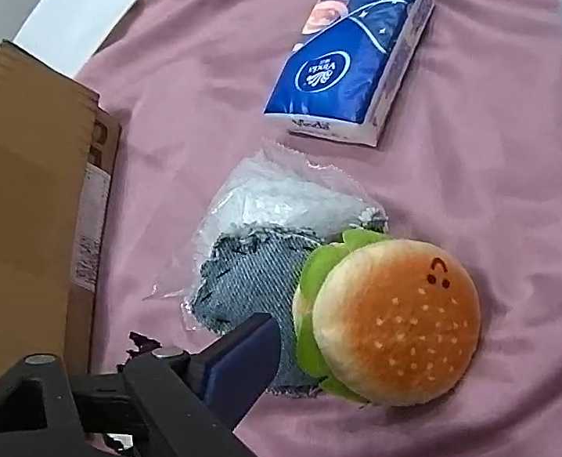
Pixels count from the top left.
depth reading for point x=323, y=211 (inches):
7.5
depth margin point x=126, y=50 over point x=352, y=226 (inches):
8.2
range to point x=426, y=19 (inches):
8.9
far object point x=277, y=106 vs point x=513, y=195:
point x=277, y=106
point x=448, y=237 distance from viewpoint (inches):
7.7
